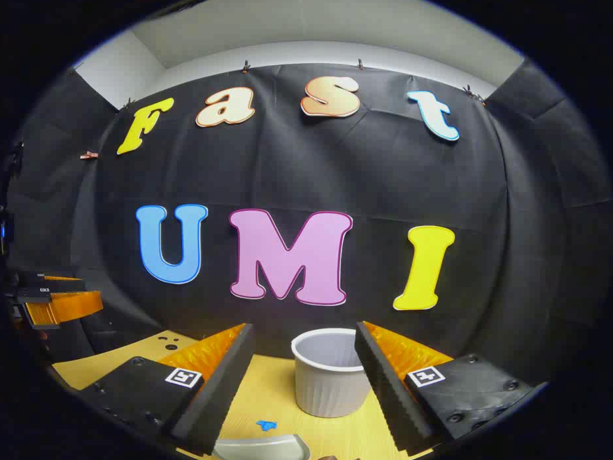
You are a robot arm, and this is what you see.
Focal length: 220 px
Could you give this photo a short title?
Gripper Before a Colourful Letter Backdrop
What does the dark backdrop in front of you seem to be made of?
Black fabric or sheeting
Which object, point (353,223) or the white ribbed garbage bin at (331,374), has more distance to the camera?
Point (353,223) is further away.
Roughly how far is the white ribbed garbage bin at (331,374) from point (480,233) in the actual scene (cm)? A rough figure will do.
Around 65 centimetres.
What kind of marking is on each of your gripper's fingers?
A small black-and-white square tag
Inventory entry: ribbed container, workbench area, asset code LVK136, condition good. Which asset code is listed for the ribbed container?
The ribbed container's asset code is LVK136.
